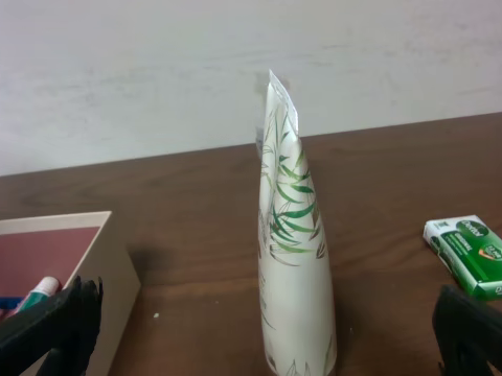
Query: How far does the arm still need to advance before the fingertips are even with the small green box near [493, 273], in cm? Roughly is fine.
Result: Something like 15 cm.
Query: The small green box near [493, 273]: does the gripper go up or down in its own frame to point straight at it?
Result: The gripper should go down.
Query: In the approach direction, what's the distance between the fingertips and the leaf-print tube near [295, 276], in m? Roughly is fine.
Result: Estimated 0.07 m.
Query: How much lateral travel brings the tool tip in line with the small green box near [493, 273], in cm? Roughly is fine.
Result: That's 18 cm to the right.
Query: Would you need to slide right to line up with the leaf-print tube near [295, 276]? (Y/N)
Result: Y
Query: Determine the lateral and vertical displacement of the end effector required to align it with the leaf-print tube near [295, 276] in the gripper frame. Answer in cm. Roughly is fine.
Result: The gripper should go 2 cm to the right and 4 cm down.
